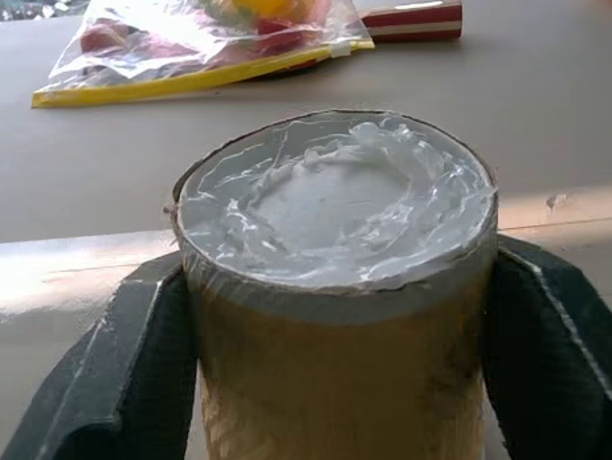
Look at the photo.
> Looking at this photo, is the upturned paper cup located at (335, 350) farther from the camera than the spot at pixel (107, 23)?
No.
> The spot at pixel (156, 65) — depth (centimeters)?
The camera depth at the spot at pixel (156, 65) is 38.4 cm.
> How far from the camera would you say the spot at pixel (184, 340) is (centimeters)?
The picture puts the spot at pixel (184, 340) at a depth of 8.4 cm.
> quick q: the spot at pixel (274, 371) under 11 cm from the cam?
Yes.
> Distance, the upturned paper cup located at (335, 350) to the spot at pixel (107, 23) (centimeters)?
The segment joining the upturned paper cup located at (335, 350) and the spot at pixel (107, 23) has a length of 42.2 cm.
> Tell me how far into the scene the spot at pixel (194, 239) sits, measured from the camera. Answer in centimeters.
The camera depth at the spot at pixel (194, 239) is 8.2 cm.
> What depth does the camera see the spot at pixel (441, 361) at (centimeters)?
The range from the camera to the spot at pixel (441, 361) is 7.9 cm.
